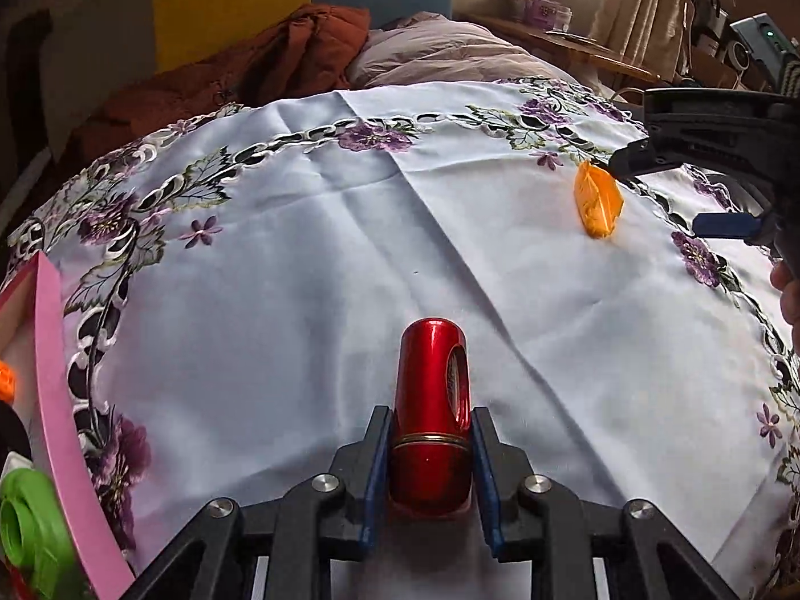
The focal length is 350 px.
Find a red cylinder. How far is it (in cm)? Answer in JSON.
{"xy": [431, 415], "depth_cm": 10.4}
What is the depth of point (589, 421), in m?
0.132
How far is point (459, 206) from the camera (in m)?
0.206
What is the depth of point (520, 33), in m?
0.685
